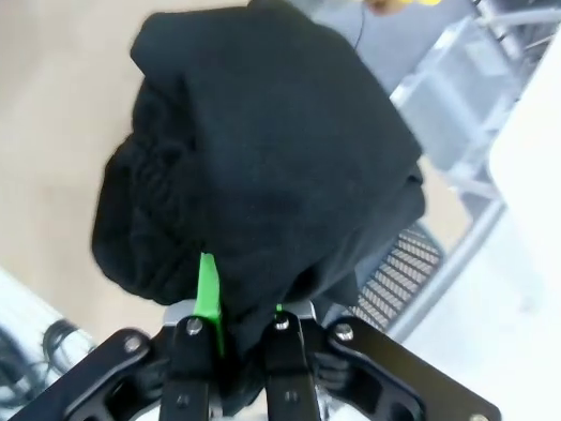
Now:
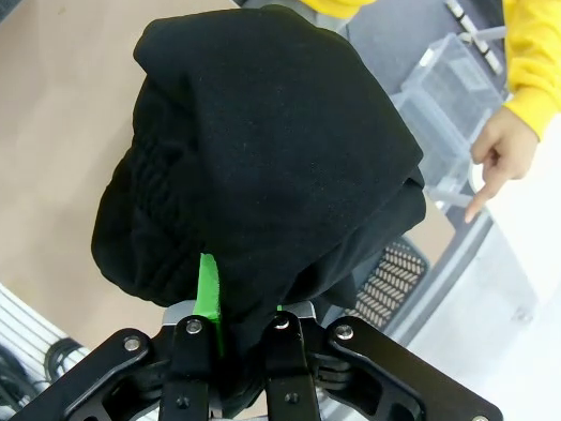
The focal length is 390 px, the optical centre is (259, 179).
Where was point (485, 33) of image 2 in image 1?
[502, 19]
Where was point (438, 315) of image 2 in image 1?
[444, 302]
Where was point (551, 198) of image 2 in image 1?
out of view
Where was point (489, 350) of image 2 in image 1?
[494, 341]
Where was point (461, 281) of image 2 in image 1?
[469, 268]
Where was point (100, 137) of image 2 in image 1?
[101, 111]
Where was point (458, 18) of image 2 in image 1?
[475, 2]
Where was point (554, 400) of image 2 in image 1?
[556, 396]
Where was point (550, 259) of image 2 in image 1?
out of view
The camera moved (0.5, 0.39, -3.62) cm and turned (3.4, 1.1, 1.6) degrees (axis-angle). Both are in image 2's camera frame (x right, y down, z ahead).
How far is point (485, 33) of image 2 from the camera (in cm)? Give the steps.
Match in image 1: (502, 19)
Lens distortion: too large to triangulate
Estimated depth ≈ 162.5 cm
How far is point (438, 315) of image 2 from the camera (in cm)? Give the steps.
Match in image 1: (444, 302)
Lens distortion: too large to triangulate
Estimated depth ≈ 173.7 cm
